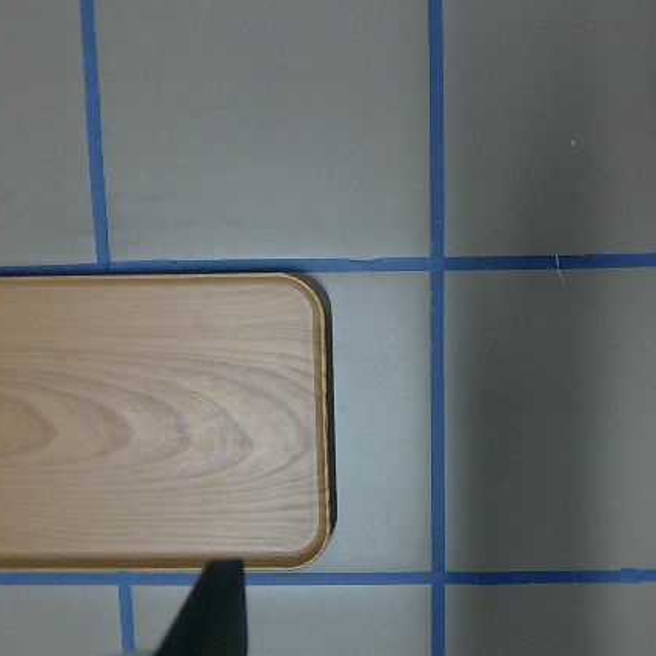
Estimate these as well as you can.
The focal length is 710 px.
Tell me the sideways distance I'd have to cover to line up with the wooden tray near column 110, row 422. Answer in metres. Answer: 0.232 metres to the left.
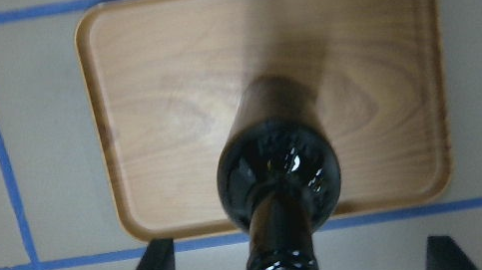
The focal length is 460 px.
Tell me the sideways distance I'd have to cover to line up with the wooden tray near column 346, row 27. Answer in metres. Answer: 0.064 metres to the right.
